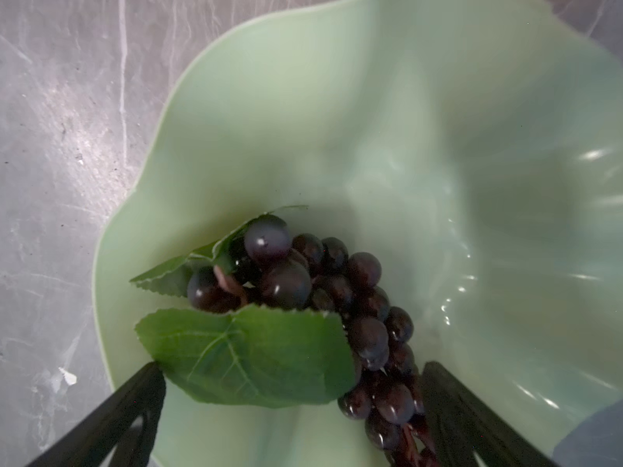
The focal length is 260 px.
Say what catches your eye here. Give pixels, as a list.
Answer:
- pale green dish [376,122]

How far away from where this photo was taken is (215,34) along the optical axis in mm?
124

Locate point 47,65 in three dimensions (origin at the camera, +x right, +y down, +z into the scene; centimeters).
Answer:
(-12.8, -7.6, 11.7)

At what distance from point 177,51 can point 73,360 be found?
0.597ft

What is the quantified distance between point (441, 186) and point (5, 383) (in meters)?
0.282

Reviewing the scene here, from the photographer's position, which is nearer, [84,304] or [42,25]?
[42,25]

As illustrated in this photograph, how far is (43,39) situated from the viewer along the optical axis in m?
0.114

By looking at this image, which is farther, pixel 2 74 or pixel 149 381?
pixel 2 74

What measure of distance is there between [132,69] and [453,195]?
0.173m

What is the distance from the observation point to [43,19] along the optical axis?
0.112 metres

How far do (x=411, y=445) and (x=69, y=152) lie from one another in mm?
212

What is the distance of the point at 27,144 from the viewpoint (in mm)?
124

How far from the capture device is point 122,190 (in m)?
0.136

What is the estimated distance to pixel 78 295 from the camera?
147 millimetres

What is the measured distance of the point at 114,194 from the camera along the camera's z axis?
0.136 m

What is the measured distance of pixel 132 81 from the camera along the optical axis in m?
0.124

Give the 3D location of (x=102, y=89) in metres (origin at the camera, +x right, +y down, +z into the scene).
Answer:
(-0.104, -0.067, 0.122)

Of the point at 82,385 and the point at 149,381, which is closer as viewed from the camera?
the point at 149,381
